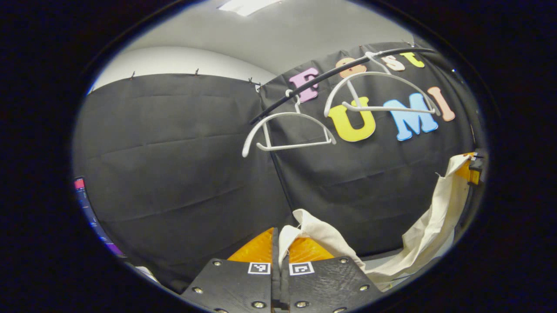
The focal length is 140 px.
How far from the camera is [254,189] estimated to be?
3.086 feet

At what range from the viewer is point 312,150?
102.9cm

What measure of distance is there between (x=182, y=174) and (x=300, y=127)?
0.926 m

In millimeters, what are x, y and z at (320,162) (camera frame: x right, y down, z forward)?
(313, 48, 992)

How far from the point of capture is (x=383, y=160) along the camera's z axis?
2.448 feet

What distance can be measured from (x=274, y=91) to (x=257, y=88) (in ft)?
0.892

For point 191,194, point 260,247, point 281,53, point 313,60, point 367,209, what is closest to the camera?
point 260,247

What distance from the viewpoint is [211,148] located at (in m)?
0.811

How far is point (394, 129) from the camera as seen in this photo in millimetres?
694

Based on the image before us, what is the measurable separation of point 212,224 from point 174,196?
286 millimetres

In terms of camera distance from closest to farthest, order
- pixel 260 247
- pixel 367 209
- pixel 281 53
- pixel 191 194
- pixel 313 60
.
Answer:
pixel 260 247 → pixel 191 194 → pixel 367 209 → pixel 313 60 → pixel 281 53

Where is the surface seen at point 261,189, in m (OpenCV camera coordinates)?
(-0.122, 0.270, 0.978)

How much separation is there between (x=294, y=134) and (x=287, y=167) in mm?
307

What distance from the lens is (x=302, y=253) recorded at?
87mm

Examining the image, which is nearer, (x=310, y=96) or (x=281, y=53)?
(x=310, y=96)

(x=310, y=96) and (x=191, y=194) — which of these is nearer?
(x=191, y=194)

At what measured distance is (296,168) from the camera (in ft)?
3.584

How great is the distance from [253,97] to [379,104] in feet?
3.677

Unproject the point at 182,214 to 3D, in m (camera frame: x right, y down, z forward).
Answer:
(-0.519, 0.355, 0.563)

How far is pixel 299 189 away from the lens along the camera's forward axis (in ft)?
3.529

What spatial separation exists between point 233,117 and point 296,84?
2.104 feet

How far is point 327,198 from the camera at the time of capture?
0.951m

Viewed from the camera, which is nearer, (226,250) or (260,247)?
(260,247)
